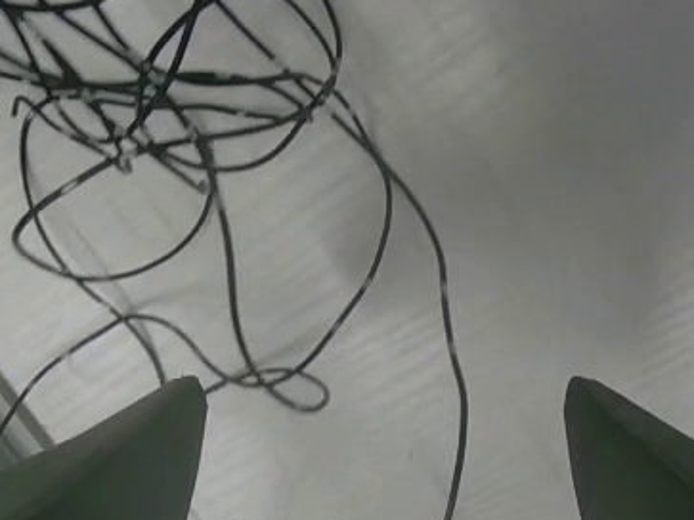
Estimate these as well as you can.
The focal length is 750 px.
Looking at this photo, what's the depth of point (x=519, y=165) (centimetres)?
18.3 centimetres
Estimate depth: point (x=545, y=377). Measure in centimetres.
19.7 centimetres
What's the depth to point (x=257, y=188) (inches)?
7.9 inches
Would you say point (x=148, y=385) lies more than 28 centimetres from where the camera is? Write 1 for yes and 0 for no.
0
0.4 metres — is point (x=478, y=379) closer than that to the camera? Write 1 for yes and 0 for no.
1
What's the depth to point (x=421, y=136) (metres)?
0.187 metres
